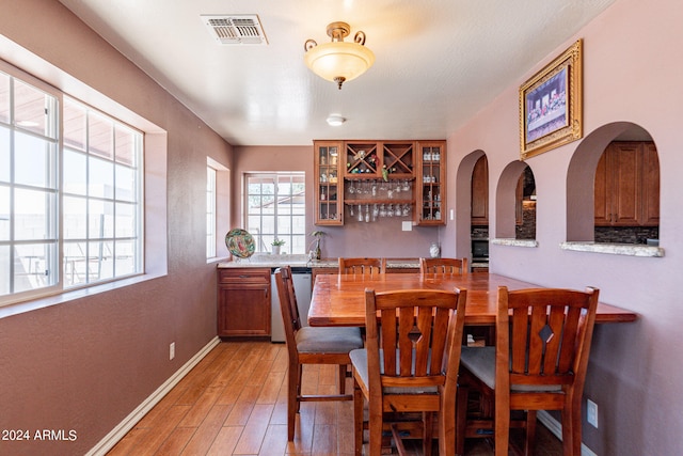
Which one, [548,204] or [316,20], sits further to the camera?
[548,204]

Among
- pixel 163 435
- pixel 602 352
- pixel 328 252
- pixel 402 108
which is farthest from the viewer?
pixel 328 252

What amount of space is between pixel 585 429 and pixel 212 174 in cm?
428

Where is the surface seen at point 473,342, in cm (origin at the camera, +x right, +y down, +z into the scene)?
(141, 122, 372)

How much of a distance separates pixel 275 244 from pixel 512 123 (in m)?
3.00

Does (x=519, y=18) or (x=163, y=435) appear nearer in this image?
(x=519, y=18)

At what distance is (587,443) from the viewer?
1867 millimetres

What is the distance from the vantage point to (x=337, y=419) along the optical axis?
2.32 meters

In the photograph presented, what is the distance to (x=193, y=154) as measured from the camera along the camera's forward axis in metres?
3.30

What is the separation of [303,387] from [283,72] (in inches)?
94.1

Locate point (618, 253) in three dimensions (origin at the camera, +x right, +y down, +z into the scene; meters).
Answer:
(1.30, 0.12, 1.63)

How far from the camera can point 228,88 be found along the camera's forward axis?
8.82ft

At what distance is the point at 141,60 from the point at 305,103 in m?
1.24

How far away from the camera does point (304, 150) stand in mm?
4617

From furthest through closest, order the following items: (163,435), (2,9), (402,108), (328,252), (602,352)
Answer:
(328,252) → (402,108) → (163,435) → (602,352) → (2,9)

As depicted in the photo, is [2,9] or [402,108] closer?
[2,9]

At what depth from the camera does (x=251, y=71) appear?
239 centimetres

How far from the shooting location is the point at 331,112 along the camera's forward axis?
326cm

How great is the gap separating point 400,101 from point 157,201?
7.06 ft

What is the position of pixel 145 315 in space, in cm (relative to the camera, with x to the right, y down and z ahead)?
(-135, 60, 240)

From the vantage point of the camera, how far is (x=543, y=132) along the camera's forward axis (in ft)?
7.27

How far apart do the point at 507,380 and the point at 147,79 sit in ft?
9.27

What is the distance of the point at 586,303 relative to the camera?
141 centimetres
